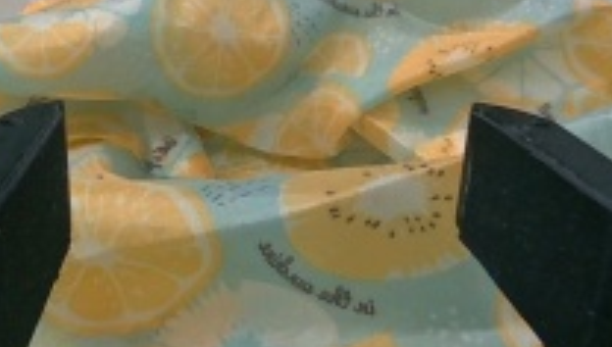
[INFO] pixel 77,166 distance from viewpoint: 19.6 cm
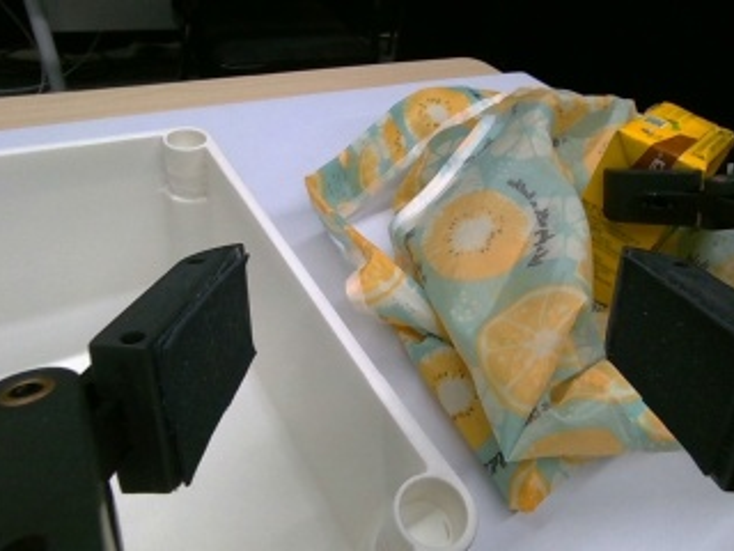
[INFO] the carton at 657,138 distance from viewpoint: 20.9 cm
